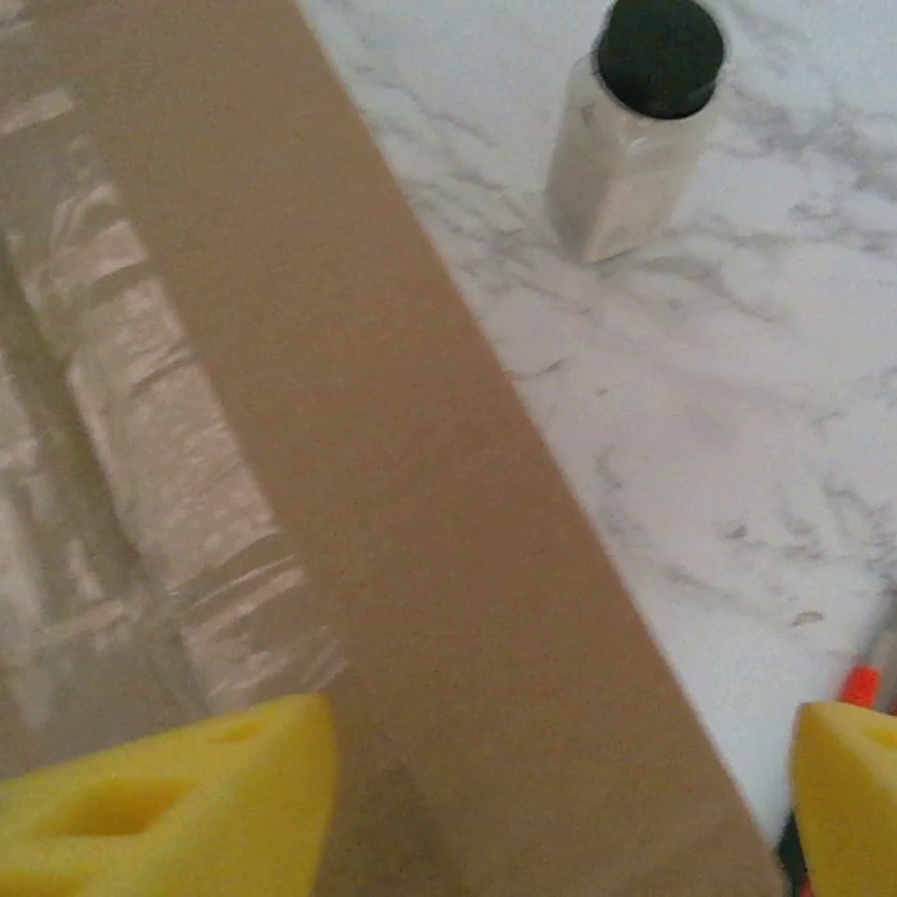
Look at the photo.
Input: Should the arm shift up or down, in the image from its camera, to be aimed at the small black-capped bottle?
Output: up
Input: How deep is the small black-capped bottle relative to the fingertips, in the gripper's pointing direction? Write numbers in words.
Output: eight inches
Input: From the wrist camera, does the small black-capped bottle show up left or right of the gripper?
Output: right
